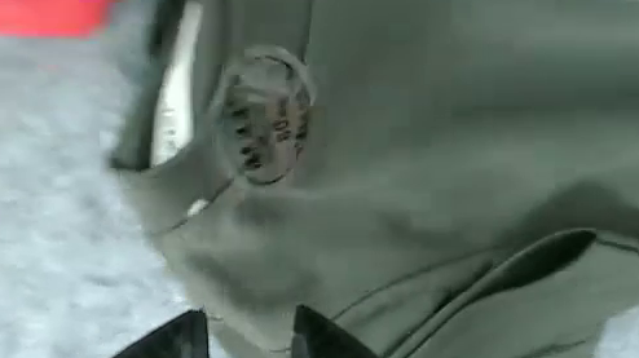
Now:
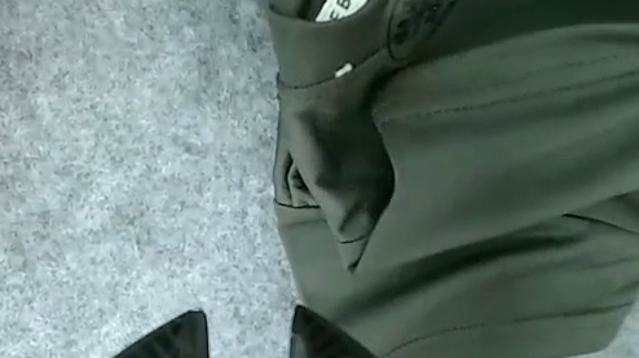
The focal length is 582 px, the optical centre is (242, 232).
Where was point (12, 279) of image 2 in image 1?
out of view
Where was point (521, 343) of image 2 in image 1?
out of view
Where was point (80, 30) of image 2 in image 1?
out of view
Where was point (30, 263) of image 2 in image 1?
out of view
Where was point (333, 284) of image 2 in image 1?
out of view
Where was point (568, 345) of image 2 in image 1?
out of view
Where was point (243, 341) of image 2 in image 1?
out of view
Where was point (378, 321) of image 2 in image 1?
out of view
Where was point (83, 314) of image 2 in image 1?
out of view
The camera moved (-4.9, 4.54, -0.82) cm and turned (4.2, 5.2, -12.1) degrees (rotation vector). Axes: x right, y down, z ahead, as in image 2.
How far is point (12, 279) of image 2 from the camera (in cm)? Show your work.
In image 1: out of view, so can't triangulate
Depth ≈ 21.1 cm
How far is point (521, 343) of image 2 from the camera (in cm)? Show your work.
In image 1: out of view, so can't triangulate
Depth ≈ 21.4 cm
